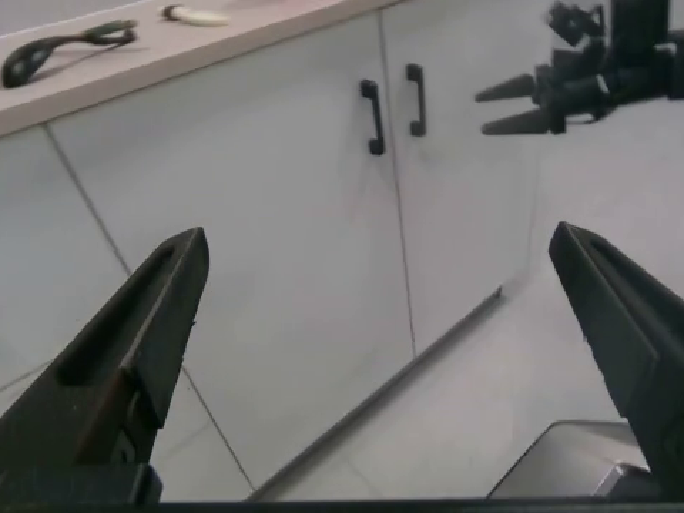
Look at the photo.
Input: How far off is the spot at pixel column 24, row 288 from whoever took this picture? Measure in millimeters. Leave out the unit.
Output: 440
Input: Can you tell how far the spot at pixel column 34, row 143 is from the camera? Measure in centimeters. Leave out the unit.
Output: 39.7
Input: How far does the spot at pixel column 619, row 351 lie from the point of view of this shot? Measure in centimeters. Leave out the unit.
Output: 9.5
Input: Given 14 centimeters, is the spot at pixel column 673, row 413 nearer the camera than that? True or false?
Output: True
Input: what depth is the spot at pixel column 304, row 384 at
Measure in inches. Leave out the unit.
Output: 30.7
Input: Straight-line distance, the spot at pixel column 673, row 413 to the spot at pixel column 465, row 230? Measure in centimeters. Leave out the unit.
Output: 87.7
